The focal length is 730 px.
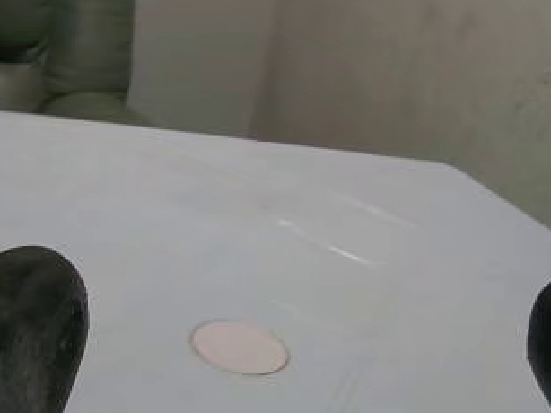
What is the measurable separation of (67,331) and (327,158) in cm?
70.6

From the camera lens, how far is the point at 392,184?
0.764 metres

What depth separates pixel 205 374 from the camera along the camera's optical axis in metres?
0.342

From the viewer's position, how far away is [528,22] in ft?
3.120

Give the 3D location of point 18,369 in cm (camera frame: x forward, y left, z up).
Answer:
(7.6, 2.7, -1.7)

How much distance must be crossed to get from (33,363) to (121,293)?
12.73 inches

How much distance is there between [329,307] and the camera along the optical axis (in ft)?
1.450

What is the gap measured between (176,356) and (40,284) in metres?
0.269

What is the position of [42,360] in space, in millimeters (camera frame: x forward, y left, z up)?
(83, 27, -18)

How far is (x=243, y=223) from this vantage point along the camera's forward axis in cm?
55.1

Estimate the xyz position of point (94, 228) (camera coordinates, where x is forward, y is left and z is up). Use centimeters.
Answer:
(47.2, 11.8, -1.4)

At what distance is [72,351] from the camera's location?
0.317 feet

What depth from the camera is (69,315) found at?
94 millimetres

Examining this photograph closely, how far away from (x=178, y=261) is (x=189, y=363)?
11.5cm

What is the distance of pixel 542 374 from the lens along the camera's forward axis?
101mm

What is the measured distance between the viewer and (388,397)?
0.360 meters
